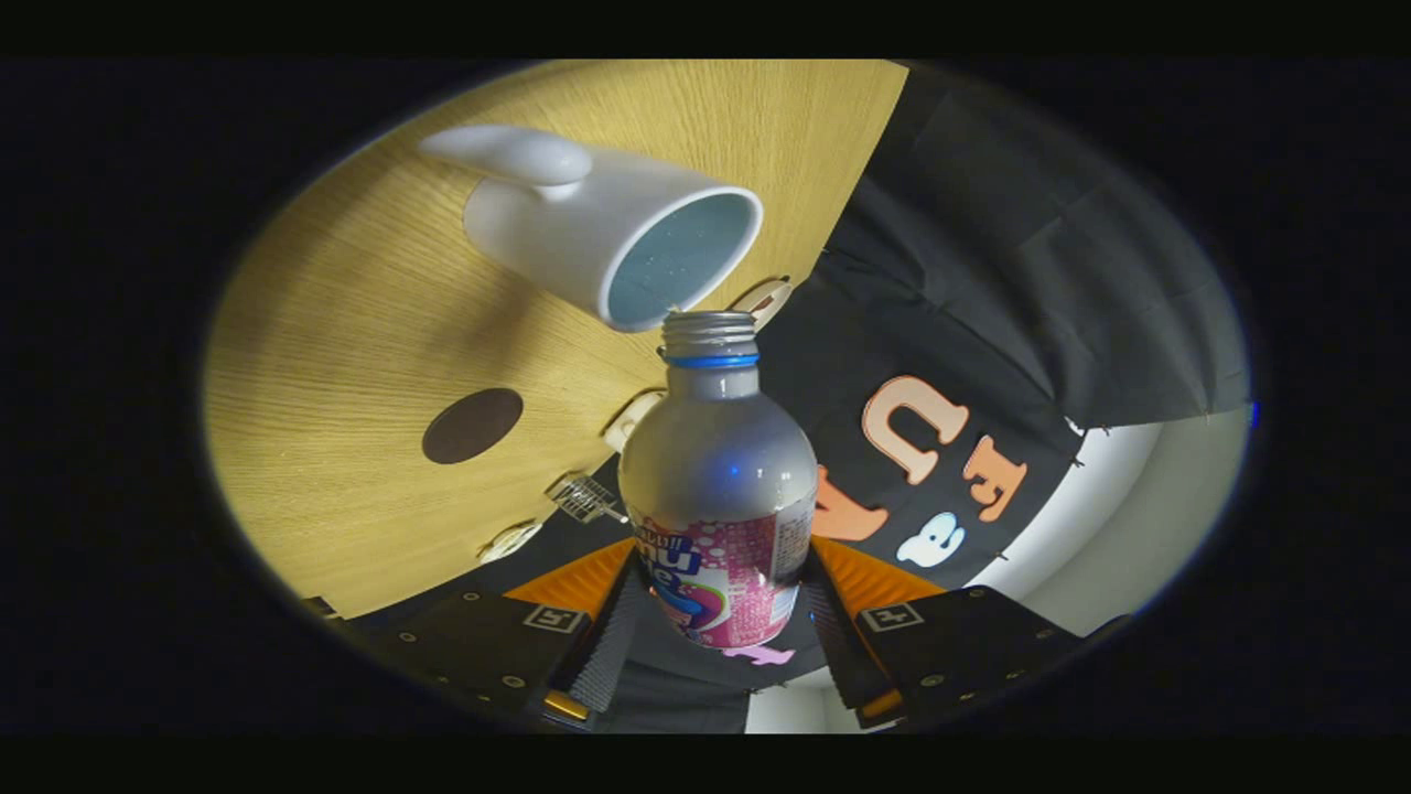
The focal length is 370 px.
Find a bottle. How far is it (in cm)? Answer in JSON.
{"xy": [718, 475], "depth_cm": 9.2}
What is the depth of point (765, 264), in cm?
60.3
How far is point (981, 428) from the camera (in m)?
0.885
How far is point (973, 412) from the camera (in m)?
0.897
